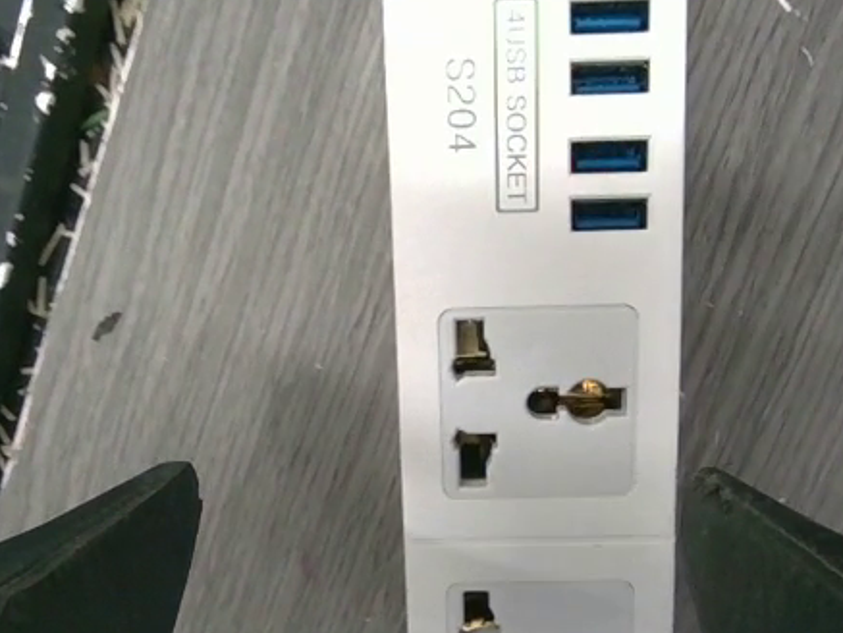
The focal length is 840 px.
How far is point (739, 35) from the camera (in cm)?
16.0
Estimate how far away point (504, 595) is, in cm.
15.1
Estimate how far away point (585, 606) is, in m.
0.15
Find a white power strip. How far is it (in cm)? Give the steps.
Position in the image: (535, 6)
Edge pixels: (398, 366), (678, 366)
Size in pixels = 678 − 398 = 280 px
True size ≈ 4.8 cm
Distance from the camera = focal length × true size ÷ size in pixels = 840 × 4.8 ÷ 280 = 14.4 cm
